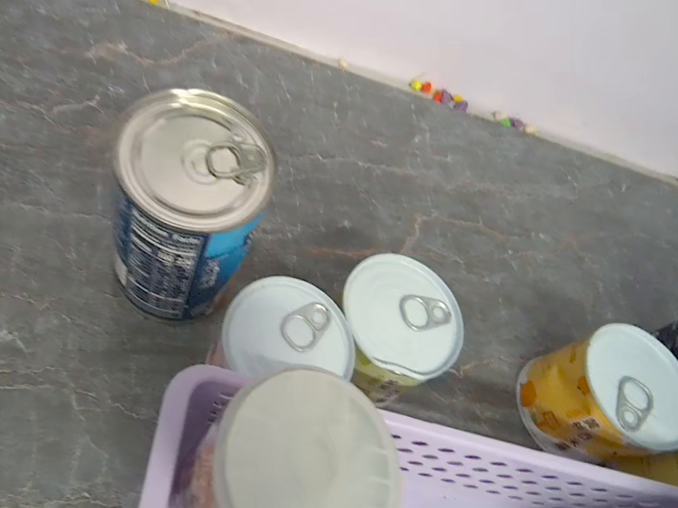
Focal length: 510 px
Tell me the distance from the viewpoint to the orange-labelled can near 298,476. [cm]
~16.9 cm
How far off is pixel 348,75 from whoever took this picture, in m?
~0.501 m
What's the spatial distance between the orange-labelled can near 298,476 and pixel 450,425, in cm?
~22.2 cm
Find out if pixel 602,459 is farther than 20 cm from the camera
yes
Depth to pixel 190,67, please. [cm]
~43.4 cm
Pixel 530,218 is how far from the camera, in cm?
~49.9 cm
